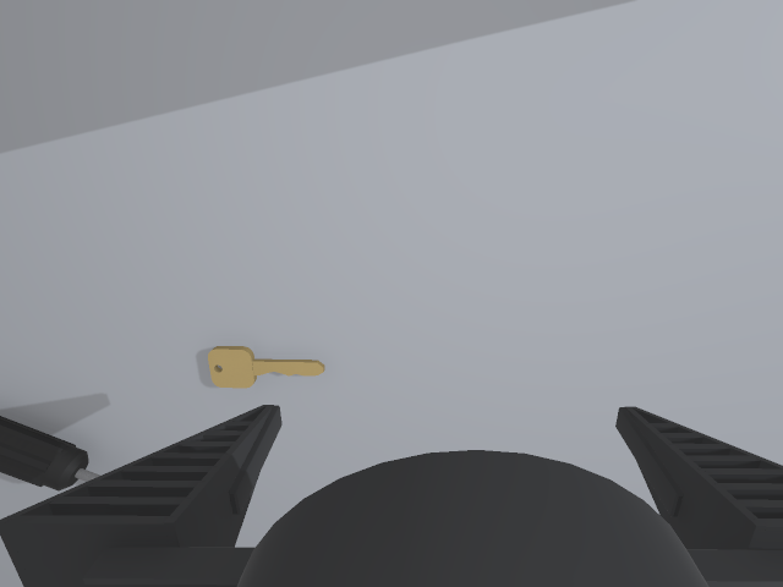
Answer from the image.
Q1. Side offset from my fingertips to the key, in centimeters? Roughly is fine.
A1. left by 9 centimeters

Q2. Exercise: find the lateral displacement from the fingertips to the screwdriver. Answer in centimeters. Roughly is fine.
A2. left by 20 centimeters

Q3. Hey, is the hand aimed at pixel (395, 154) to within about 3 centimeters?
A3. no

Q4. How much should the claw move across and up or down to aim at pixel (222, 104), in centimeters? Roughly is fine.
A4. left by 9 centimeters, up by 7 centimeters

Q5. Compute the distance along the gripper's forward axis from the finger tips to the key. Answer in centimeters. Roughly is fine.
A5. 9 centimeters

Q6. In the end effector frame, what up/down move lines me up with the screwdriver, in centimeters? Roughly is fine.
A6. down by 8 centimeters

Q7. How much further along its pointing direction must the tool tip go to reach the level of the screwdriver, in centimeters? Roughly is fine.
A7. 8 centimeters

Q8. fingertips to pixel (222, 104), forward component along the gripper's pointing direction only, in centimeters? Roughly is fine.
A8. 10 centimeters

